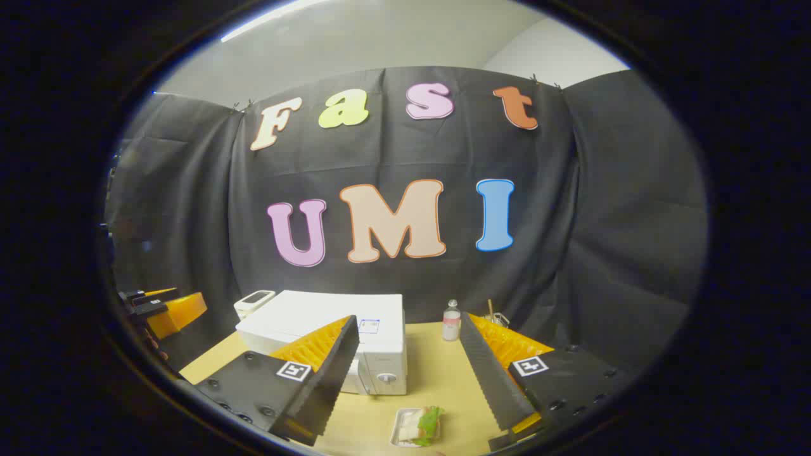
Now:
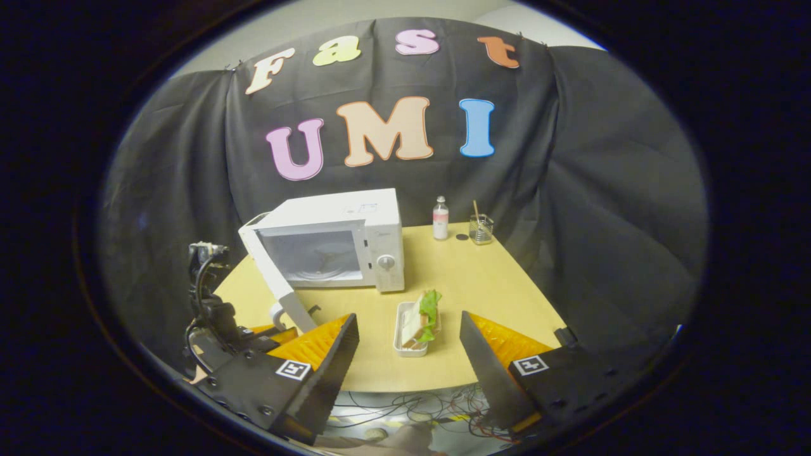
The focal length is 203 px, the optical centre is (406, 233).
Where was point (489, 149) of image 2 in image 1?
[507, 240]
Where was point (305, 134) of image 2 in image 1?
[306, 216]
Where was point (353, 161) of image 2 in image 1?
[357, 257]
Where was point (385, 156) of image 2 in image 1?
[392, 253]
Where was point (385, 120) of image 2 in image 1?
[393, 210]
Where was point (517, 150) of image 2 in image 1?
[538, 237]
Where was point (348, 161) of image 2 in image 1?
[352, 256]
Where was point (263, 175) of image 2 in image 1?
[264, 250]
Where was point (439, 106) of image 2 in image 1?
[454, 191]
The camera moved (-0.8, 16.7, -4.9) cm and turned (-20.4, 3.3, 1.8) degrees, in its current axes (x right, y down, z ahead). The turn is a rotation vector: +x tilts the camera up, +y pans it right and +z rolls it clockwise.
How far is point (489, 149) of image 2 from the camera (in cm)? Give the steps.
Match in image 1: (507, 240)
Lens distortion: too large to triangulate
Estimated depth: about 74.9 cm
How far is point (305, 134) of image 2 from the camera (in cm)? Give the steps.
Match in image 1: (306, 216)
Lens distortion: too large to triangulate
Estimated depth: about 68.6 cm
